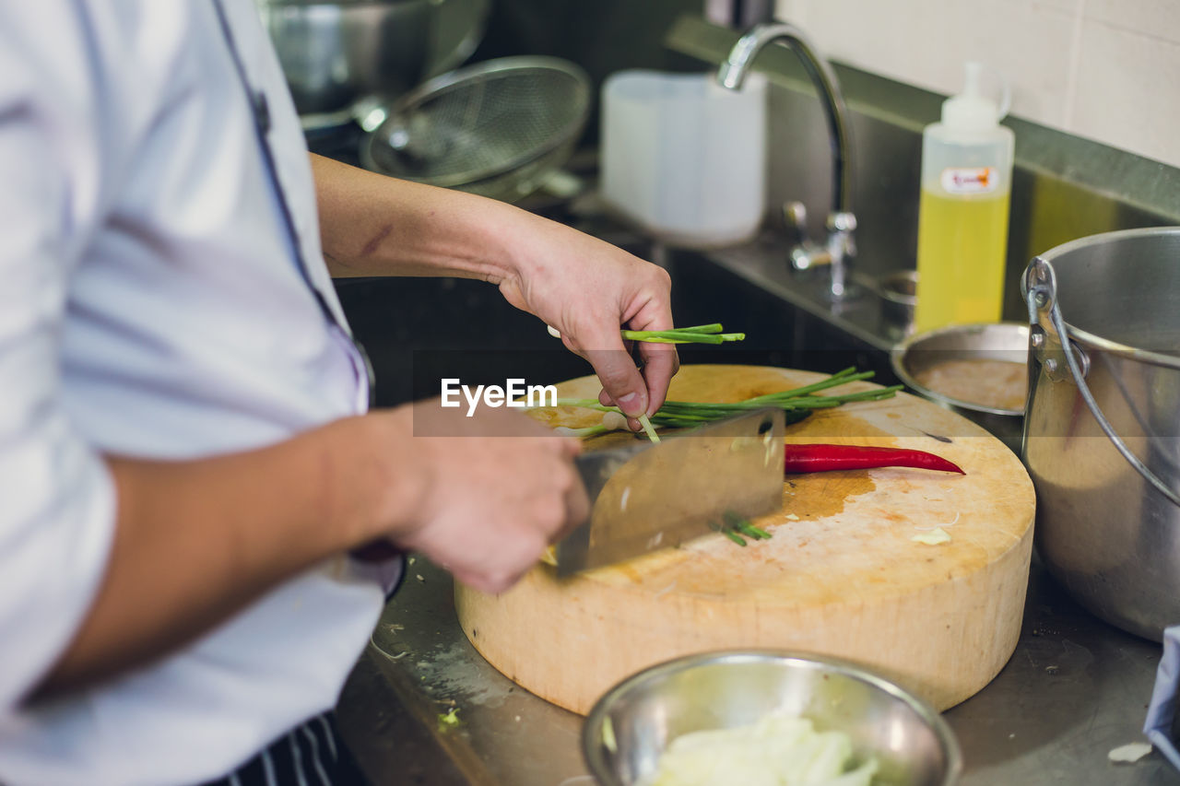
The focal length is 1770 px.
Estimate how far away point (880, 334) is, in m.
1.663
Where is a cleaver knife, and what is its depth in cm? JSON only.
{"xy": [674, 488], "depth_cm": 114.4}
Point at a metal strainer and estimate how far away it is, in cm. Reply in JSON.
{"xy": [484, 127], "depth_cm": 206.9}
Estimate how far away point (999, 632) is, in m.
1.164
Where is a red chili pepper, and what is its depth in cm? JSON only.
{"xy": [859, 458], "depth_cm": 124.5}
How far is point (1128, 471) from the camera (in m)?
1.134
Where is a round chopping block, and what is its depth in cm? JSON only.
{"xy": [800, 568], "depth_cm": 113.8}
